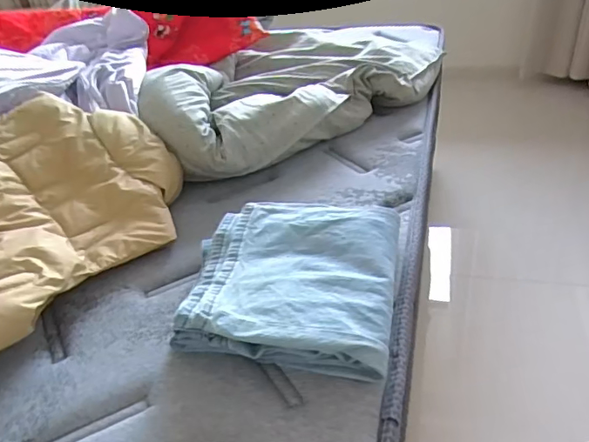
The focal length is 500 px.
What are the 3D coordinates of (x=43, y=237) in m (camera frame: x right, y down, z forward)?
(-0.336, 0.023, 0.671)

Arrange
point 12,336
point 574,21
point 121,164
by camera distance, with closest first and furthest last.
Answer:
point 12,336 → point 121,164 → point 574,21

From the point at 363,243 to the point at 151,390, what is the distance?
304 millimetres

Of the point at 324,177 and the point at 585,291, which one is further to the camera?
the point at 585,291

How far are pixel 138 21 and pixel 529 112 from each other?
1.847m

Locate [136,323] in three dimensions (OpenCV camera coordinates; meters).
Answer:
(-0.201, 0.130, 0.638)

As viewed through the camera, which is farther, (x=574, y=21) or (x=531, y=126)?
(x=531, y=126)

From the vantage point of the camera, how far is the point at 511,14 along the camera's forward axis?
2.099 metres

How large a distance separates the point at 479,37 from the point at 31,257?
7.139ft

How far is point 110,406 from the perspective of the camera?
0.546 metres

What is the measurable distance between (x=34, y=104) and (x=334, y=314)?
62.5cm

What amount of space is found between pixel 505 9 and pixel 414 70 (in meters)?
1.320

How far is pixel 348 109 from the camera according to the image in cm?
95.5

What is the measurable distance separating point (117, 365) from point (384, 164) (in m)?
0.546

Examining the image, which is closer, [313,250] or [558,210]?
[313,250]

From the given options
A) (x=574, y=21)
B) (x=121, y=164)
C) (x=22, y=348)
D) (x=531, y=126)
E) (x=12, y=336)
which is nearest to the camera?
(x=12, y=336)

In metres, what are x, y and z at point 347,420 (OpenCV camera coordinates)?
(0.052, 0.197, 0.495)

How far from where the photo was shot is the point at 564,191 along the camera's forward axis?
2118mm

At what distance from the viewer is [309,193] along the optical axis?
2.702ft

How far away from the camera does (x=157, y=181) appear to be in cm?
79.6

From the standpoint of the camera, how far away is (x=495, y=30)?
219.3cm

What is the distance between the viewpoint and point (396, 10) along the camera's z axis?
2352 mm

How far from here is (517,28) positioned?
82.84 inches
